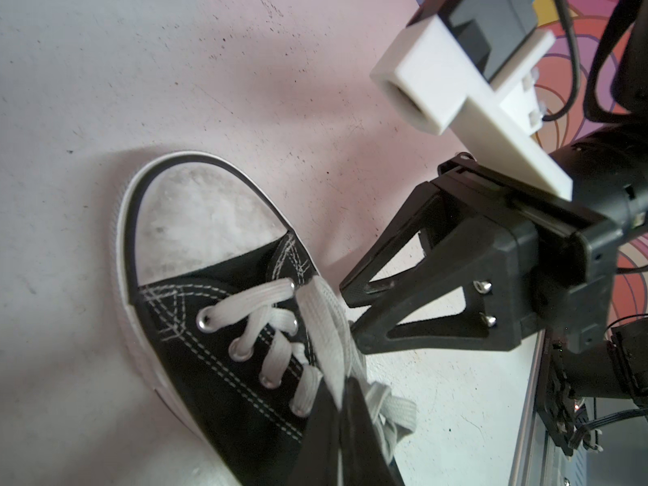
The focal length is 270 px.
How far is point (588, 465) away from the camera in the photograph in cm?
33.2

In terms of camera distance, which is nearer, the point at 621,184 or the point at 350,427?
the point at 350,427

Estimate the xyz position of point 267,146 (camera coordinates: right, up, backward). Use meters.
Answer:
(-0.038, 0.062, -0.190)

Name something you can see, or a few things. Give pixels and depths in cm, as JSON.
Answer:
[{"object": "table", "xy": [53, 105], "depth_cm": 12.8}]

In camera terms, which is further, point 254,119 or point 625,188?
point 254,119

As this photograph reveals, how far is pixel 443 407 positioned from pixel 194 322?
0.682 ft

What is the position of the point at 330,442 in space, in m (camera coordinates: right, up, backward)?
(0.002, -0.045, -0.067)

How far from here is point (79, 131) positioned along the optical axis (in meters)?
0.130

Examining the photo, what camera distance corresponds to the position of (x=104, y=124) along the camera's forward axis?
13.7 centimetres

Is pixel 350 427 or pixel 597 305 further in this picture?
pixel 597 305

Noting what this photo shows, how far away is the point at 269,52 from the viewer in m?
0.224

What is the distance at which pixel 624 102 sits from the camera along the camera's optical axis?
5.08 inches

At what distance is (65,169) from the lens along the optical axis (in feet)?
0.402

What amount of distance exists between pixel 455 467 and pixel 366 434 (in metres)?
0.202

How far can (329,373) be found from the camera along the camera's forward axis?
0.088 m

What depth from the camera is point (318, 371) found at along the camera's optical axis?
0.122m

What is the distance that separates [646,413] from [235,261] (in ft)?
1.469

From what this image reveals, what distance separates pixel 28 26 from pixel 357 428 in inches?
8.29
